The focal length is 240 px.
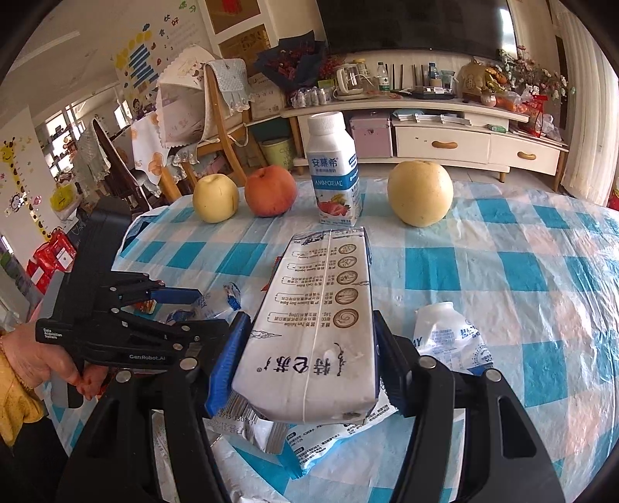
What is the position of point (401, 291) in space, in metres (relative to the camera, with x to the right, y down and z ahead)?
(0.083, 0.032, 0.206)

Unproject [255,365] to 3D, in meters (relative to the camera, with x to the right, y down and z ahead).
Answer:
(-0.021, 0.042, 0.082)

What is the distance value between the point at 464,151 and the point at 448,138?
0.378 ft

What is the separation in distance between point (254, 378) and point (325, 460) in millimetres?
105

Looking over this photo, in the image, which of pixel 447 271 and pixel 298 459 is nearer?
pixel 298 459

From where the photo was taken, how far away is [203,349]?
3.21 inches

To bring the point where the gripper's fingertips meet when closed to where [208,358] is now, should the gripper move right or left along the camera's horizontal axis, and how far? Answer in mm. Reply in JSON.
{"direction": "left", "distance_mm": 39}

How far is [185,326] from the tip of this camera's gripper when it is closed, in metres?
0.11

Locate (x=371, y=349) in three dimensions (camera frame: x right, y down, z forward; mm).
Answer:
(22, 35, 82)

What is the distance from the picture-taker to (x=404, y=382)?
0.07 meters

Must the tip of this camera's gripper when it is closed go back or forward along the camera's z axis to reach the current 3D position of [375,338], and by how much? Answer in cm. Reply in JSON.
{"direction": "back", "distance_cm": 4.2}

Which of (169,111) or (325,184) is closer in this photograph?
(325,184)

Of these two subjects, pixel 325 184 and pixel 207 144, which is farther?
pixel 207 144

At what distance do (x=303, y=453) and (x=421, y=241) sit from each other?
0.756ft

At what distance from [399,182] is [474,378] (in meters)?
0.22

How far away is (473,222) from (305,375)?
0.916 feet

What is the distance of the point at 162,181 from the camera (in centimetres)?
124.2

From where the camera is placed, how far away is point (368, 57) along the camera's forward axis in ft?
3.40

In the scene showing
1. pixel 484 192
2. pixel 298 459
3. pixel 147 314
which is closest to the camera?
pixel 298 459

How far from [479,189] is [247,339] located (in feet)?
1.23

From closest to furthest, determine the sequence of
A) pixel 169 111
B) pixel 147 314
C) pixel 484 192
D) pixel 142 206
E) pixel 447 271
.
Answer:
pixel 447 271
pixel 147 314
pixel 484 192
pixel 169 111
pixel 142 206

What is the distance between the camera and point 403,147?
3.704 feet

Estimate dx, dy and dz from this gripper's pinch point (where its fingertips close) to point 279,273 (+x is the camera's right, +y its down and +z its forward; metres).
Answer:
(-0.019, -0.027, 0.006)

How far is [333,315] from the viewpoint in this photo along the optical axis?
0.10 m

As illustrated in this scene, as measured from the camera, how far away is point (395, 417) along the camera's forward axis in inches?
5.10

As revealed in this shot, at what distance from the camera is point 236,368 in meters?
0.08

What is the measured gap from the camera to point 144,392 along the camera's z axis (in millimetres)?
58
